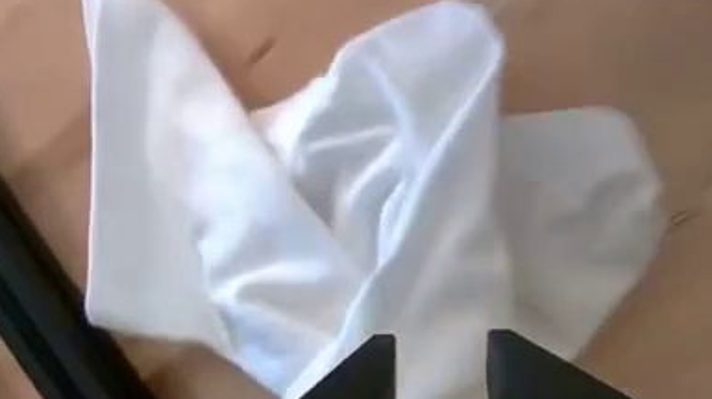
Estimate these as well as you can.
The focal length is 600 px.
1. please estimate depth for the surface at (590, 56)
Approx. 18.8 cm.
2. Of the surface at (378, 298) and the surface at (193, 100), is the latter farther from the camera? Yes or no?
Yes.
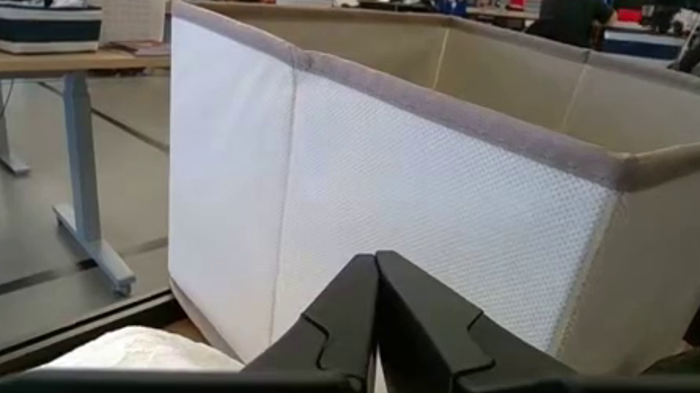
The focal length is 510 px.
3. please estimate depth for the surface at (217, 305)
Approx. 33.5 cm.
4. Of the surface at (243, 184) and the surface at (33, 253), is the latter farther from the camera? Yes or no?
Yes.
